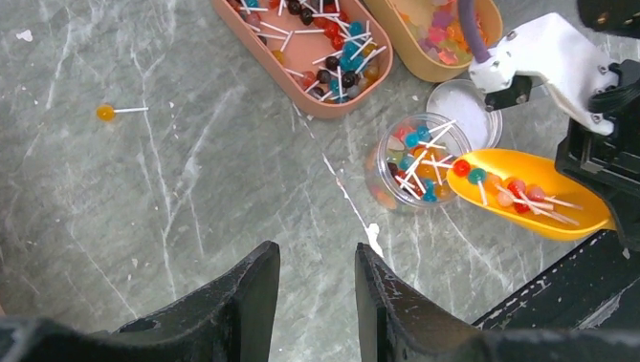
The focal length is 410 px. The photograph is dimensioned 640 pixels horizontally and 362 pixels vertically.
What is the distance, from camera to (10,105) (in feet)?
1.18

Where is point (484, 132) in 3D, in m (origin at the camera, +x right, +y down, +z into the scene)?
(0.174, -0.051, 0.433)

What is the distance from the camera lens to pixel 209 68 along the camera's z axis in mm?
397

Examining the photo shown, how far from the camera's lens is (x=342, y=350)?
36.8 cm

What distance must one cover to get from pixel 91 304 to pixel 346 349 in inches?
8.73

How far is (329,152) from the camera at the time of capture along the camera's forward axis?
40.1 centimetres

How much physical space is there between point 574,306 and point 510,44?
31.7cm

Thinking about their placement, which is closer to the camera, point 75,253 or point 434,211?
point 75,253

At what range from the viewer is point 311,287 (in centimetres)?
37.4

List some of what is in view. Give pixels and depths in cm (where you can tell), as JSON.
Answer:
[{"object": "oval tray", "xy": [258, 48], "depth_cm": 37.4}, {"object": "small clear jar", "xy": [380, 178]}, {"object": "yellow scoop", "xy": [550, 168]}, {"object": "candies", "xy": [330, 36], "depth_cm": 41.2}]

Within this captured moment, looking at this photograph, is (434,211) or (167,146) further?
(434,211)

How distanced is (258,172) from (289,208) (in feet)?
0.14

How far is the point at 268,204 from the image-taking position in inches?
15.03

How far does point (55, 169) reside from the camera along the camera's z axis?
1.169ft

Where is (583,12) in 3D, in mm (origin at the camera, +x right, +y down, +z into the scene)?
(105, -67, 164)

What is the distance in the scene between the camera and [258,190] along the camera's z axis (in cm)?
38.3

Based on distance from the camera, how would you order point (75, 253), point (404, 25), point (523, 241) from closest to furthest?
point (75, 253)
point (404, 25)
point (523, 241)

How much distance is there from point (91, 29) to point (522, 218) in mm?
405
